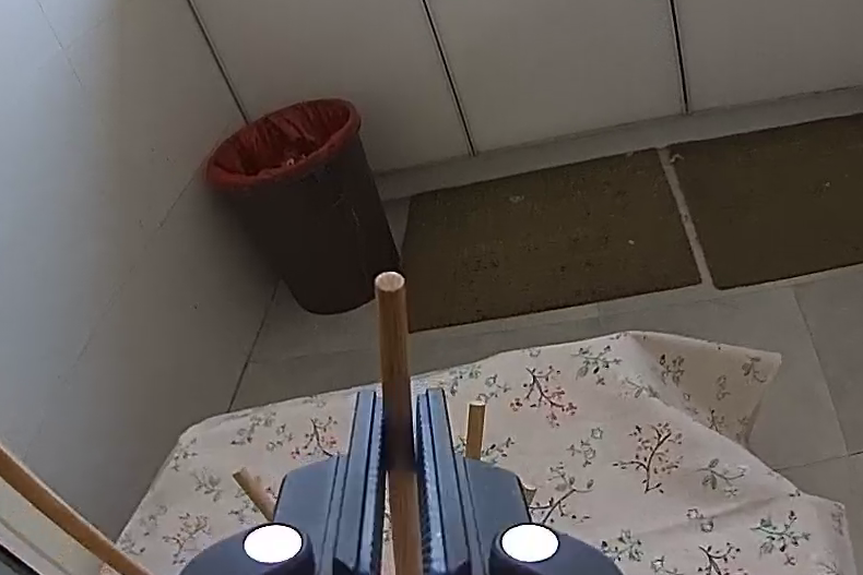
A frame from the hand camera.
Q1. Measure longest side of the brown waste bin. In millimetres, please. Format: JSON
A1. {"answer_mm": 367}

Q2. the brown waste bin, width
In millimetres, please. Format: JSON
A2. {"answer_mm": 222}

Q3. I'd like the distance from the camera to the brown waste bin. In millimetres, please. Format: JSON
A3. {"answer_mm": 972}

